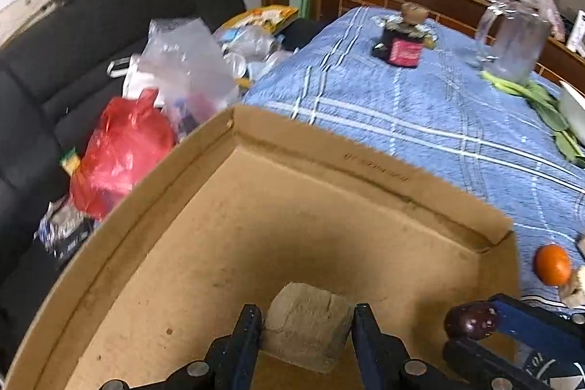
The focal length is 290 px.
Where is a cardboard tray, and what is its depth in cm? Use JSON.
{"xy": [264, 200], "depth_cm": 18.3}
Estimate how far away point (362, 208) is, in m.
0.190
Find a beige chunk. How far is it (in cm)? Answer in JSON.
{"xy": [306, 330], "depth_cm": 10.4}
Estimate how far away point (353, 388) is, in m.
0.127
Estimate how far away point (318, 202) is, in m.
0.188
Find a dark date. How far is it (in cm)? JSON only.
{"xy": [473, 321], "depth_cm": 10.2}
